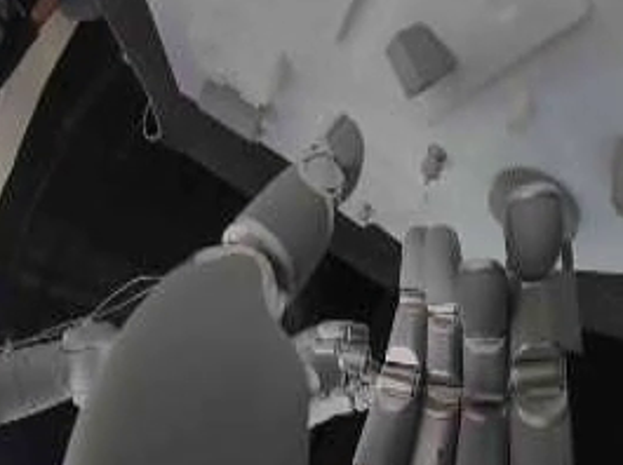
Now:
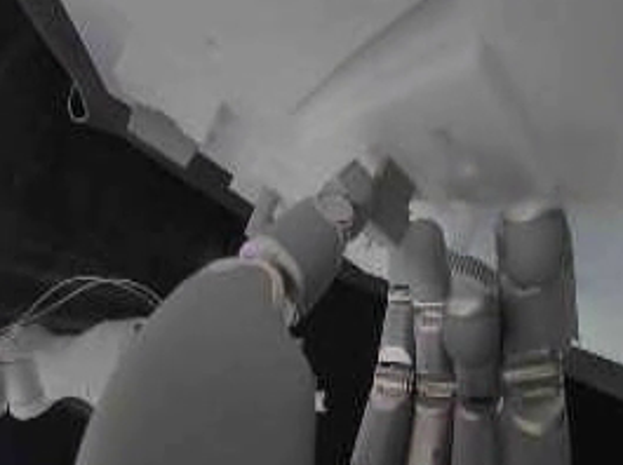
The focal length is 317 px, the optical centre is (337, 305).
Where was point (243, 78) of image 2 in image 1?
[300, 5]
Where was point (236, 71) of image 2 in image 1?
out of view
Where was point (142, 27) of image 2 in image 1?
out of view
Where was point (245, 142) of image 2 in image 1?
[305, 103]
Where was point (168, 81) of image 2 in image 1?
[233, 39]
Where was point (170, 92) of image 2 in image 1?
[235, 54]
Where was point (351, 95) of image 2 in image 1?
out of view
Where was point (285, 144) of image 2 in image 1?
[342, 85]
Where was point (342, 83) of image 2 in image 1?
out of view
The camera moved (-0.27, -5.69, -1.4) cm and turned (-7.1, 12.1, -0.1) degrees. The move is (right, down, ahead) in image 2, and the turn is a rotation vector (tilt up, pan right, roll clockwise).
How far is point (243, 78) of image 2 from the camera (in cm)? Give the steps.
Same point in image 1: (300, 5)
Lens distortion: too large to triangulate
Estimated depth: about 12.6 cm
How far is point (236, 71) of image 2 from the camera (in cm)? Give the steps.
Same point in image 1: out of view, so can't triangulate
Estimated depth: about 12.3 cm
